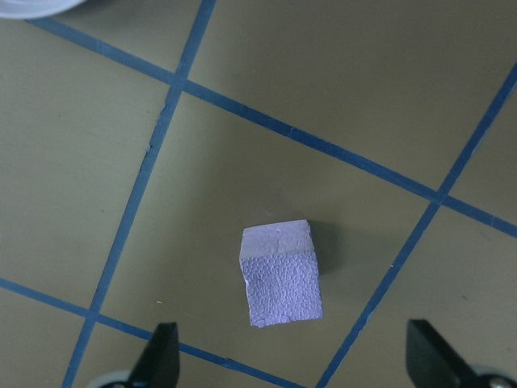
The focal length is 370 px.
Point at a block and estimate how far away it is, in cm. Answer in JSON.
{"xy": [280, 274], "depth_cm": 27.2}
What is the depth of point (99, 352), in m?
0.37
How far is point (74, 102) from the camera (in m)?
0.30
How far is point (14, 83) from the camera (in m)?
0.29
